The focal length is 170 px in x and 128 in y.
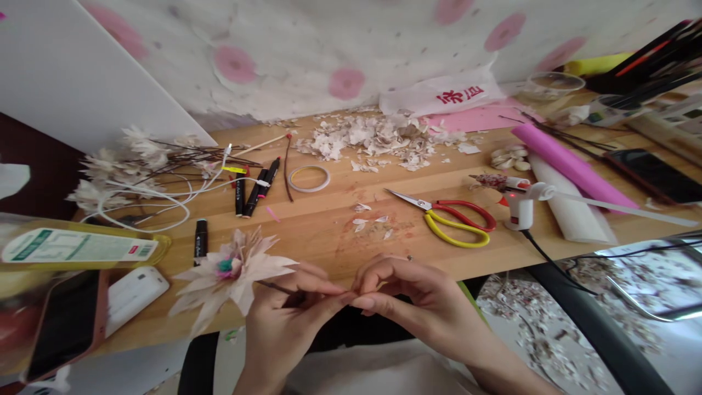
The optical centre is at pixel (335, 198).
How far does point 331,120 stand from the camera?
0.48 metres

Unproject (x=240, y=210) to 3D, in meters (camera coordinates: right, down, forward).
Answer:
(-0.186, 0.032, 0.339)

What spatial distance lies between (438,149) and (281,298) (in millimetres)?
461

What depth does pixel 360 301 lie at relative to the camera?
134mm

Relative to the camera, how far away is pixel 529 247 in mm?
281

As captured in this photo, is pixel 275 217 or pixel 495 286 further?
pixel 495 286

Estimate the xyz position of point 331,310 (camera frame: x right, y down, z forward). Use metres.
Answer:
(-0.003, 0.123, 0.143)

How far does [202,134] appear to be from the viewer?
0.41 meters

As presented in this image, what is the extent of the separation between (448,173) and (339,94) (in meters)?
0.39

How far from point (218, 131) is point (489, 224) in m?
0.70

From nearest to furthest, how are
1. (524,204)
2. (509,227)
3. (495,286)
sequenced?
(524,204) → (509,227) → (495,286)

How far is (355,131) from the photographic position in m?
0.41

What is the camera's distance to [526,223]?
0.27m

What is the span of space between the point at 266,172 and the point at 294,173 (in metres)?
0.06

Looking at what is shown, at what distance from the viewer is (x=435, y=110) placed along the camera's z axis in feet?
1.40

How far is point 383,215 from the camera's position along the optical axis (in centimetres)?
32.1

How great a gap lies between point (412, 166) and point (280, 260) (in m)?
0.36

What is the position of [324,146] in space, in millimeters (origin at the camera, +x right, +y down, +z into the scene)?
(-26, -158, 400)

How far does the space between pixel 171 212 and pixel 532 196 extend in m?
0.63

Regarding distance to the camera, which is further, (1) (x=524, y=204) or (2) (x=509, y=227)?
(2) (x=509, y=227)

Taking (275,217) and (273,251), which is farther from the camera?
(275,217)

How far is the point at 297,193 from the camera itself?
1.185 ft

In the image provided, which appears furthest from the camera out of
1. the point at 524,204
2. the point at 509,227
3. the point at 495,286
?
the point at 495,286
